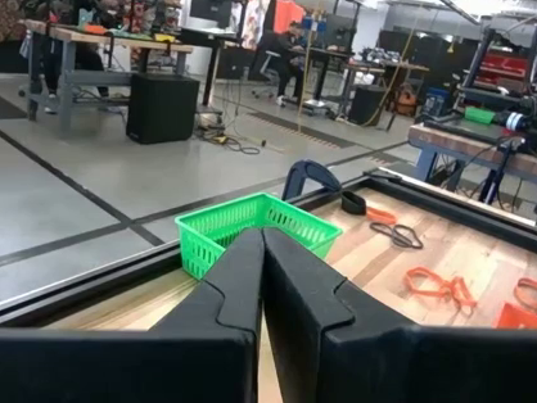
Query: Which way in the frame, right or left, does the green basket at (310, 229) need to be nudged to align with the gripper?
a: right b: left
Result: b: left
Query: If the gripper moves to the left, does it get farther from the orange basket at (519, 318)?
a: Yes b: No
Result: a: Yes
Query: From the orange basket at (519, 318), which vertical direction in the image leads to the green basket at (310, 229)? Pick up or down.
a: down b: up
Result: b: up
